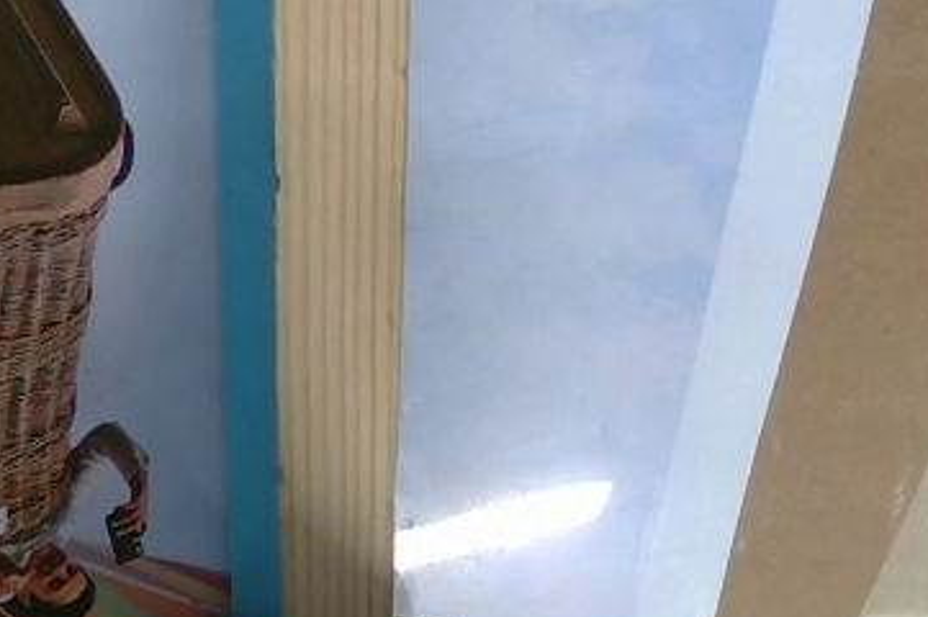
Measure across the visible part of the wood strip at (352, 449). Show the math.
True size ≈ 1.4 cm
Edges: (278, 449), (394, 449)
Apparent size = 394 − 278 = 116 px
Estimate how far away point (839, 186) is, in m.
0.167
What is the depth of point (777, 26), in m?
0.153
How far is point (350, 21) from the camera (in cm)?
11.1
